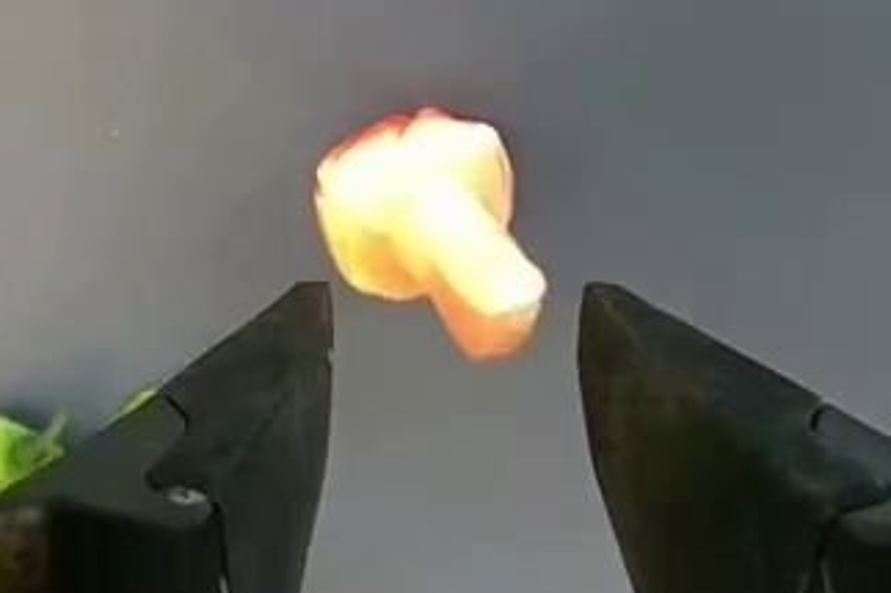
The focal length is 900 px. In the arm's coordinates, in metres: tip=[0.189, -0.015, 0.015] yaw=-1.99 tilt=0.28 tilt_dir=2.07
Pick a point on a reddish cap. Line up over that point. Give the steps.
Reddish cap: pixel (420, 224)
Where the gripper would land: (432, 312)
Offset right in the picture ≈ -0.002 m
Offset up in the picture ≈ 0.008 m
Picture right, in the arm's axes = (cos(yaw), sin(yaw)) = (cos(-1.99), sin(-1.99)) = (-0.407, -0.913)
Picture up, in the arm's axes = (-sin(yaw), cos(yaw)) = (0.913, -0.407)
Move = offset right × picture right + offset up × picture up = -0.002 × (-0.407, -0.913) + 0.008 × (0.913, -0.407) = (0.008, -0.001) m
New position = tip + move = (0.189, -0.015) + (0.008, -0.001) = (0.197, -0.016) m
Distance to move = √(0.008² + (-0.001)²) = 0.008 m
Lined up already (within 0.02 m)? 0.008 < 0.02, so yes
